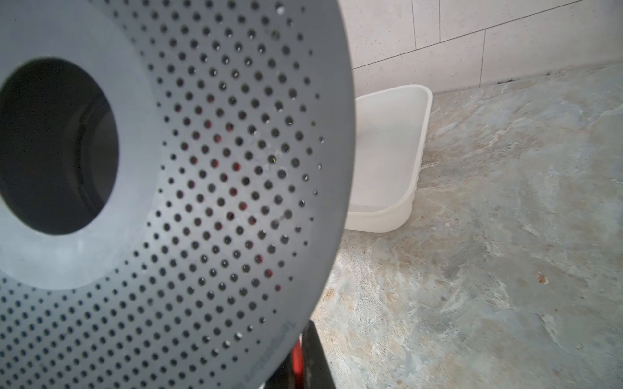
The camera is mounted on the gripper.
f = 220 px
depth of pixel (463, 32)
Answer: 35 centimetres
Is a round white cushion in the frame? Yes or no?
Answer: no
Depth estimate for pixel (396, 74), please.
Answer: 45 centimetres
Point to the empty white tub, then give the depth in cm.
Answer: (388, 151), 39 centimetres
